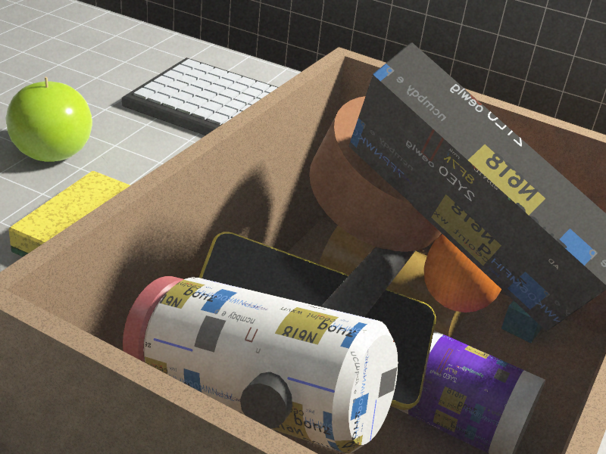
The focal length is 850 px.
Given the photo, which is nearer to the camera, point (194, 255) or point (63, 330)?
point (63, 330)

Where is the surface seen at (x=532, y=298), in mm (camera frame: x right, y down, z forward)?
(143, 45, 531)

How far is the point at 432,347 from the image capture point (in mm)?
586

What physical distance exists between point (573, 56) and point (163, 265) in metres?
0.675

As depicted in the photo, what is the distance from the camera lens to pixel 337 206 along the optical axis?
0.593 metres

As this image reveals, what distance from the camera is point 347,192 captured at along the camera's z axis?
0.582 meters

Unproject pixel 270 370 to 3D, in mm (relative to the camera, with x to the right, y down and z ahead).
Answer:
(-16, 72, 424)

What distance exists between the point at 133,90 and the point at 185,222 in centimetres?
42.2

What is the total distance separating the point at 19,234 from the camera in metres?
0.705

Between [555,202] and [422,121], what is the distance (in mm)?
88

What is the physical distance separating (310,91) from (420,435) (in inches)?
10.86

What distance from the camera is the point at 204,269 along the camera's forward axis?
550 mm

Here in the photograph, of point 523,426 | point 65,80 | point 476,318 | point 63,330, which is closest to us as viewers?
point 63,330

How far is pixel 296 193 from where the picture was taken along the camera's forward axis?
2.384ft

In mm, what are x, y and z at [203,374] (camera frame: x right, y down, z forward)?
(-52, 77, 445)

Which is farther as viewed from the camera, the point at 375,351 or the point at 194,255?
the point at 194,255

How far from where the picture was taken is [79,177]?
825 mm

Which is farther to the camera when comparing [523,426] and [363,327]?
[523,426]

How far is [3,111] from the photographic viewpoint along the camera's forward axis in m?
0.911

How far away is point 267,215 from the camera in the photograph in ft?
2.264

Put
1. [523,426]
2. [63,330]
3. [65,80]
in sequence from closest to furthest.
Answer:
[63,330] → [523,426] → [65,80]

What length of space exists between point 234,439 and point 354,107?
0.309 m
